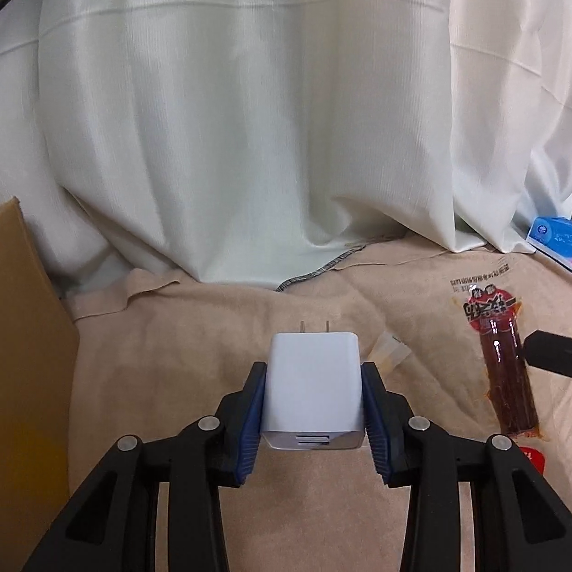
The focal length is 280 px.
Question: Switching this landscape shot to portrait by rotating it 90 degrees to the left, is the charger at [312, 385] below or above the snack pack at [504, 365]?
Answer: below

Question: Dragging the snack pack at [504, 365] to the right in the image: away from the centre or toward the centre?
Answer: away from the centre

